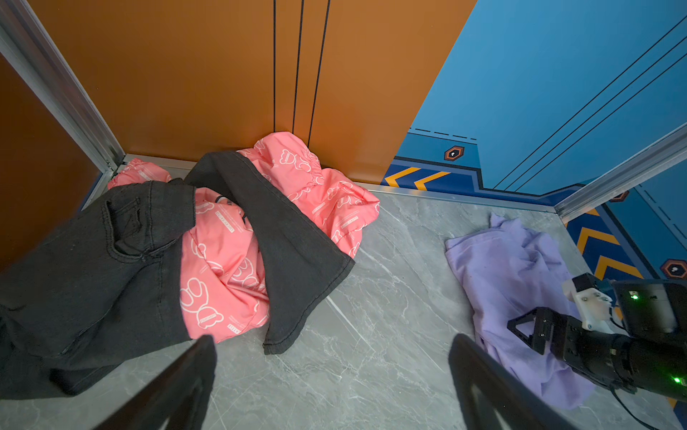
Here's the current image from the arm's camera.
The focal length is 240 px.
<question>what is distance of the surface at 199,292 to the camera
[mm] Digits only.</question>
<answer>321</answer>
<question>In this picture, how far from the camera is the lilac cloth at 512,261 in mm? Digits only.</question>
<answer>578</answer>
<question>Let me know the depth of the coral-pink printed garment at 219,275. [mm] Digits only.</question>
<answer>344</answer>
<question>Looking at this photo, what's the depth of the surface at 266,42 in mm? Digits only.</question>
<answer>368</answer>
